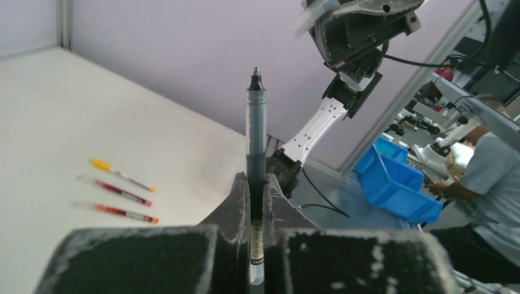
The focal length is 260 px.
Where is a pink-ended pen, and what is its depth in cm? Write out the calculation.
Location: (130, 196)
Opposite edges: (94, 181), (151, 205)
Apparent span = √((151 - 94)² + (205 - 181)²) = 62 px
True span ≈ 12.0 cm
Distance from the camera = focal length × true span / apparent span = 260 × 12.0 / 62 = 50.3 cm
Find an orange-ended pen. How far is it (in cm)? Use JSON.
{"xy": [109, 209], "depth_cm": 48.0}
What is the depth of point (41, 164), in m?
0.50
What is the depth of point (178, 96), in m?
0.89
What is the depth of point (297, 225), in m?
0.08
